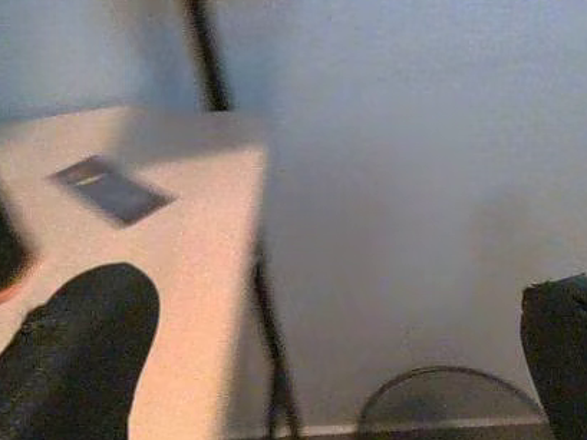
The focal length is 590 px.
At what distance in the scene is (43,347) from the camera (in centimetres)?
7.0

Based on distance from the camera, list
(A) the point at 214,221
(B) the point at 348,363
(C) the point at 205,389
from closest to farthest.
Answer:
1. (C) the point at 205,389
2. (A) the point at 214,221
3. (B) the point at 348,363

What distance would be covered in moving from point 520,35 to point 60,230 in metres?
0.463

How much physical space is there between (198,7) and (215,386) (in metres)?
0.342

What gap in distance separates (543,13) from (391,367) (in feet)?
1.663

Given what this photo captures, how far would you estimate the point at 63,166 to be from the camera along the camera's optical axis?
515 millimetres

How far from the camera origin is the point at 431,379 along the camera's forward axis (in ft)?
2.824

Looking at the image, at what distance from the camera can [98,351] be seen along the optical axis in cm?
7.5

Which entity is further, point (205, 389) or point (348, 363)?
point (348, 363)

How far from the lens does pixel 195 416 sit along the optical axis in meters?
0.285

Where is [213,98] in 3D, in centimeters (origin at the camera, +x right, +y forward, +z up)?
(-7.7, 56.9, 11.4)

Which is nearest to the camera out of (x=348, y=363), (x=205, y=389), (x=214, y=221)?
(x=205, y=389)

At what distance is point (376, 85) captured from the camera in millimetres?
623

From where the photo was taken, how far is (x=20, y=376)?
0.065 metres

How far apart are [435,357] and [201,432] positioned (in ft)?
2.052

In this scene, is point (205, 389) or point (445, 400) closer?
point (205, 389)

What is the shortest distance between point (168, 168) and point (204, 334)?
0.664 feet

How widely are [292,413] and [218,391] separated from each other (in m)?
0.568

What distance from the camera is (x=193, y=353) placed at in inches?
12.55

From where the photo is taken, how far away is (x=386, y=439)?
3.065 ft

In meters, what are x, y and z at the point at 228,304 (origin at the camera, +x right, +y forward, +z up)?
(-0.039, 0.349, -0.051)

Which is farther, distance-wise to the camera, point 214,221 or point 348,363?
point 348,363

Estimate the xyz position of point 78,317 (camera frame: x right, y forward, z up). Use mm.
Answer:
(-28, 77, -13)
